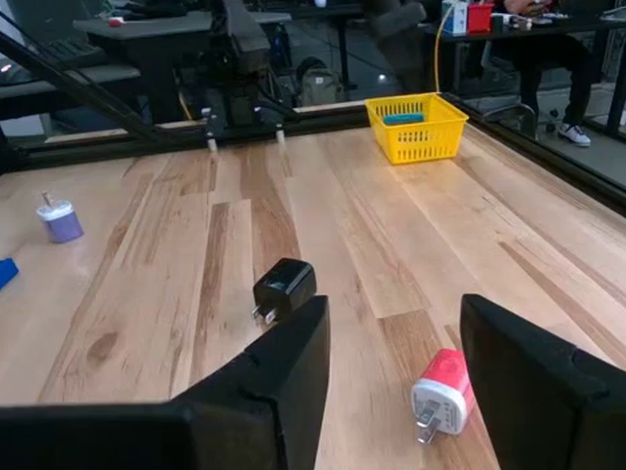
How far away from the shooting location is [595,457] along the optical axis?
52 mm

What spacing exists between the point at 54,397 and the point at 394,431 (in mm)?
221

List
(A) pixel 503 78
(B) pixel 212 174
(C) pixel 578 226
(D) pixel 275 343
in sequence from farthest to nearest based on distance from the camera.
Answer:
(A) pixel 503 78
(B) pixel 212 174
(C) pixel 578 226
(D) pixel 275 343

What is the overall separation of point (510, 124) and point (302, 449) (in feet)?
2.34

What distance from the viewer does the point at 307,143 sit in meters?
0.73

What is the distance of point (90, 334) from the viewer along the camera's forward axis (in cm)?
35.0

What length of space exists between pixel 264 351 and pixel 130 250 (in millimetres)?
428

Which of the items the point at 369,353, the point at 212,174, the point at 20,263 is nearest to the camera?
the point at 369,353

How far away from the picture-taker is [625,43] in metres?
3.17

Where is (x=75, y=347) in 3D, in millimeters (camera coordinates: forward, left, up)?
(338, 175, -84)

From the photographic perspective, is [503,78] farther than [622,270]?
Yes

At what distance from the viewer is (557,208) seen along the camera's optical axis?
1.415 ft

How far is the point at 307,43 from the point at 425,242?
412.4 centimetres

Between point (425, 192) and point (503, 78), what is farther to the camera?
point (503, 78)

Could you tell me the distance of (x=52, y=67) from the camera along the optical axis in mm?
717

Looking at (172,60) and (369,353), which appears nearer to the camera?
(369,353)

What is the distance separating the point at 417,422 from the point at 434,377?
0.094 ft

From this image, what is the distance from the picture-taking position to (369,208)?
19.07 inches

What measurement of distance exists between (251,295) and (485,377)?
0.29 m

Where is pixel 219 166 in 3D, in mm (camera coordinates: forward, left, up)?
(668, 138, 103)

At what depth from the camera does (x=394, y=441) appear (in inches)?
9.07

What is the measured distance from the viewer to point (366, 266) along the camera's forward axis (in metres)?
0.38

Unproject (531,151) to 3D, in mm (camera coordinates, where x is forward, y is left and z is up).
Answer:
(569, -304, 116)
